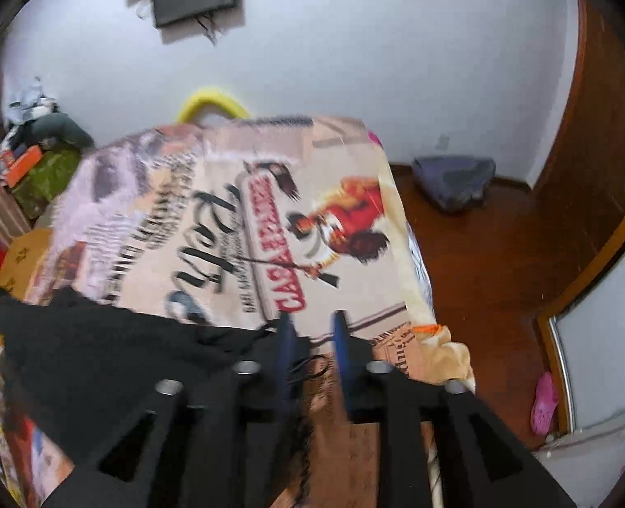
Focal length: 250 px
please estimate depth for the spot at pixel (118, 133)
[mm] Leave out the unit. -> 1021
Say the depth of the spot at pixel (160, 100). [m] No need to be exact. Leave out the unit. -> 0.94
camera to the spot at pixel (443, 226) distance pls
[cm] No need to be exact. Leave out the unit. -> 109
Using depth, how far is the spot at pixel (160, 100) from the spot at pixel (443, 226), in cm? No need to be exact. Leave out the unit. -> 155
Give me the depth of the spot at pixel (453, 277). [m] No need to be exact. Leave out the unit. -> 0.92
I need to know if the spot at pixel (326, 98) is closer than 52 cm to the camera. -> No
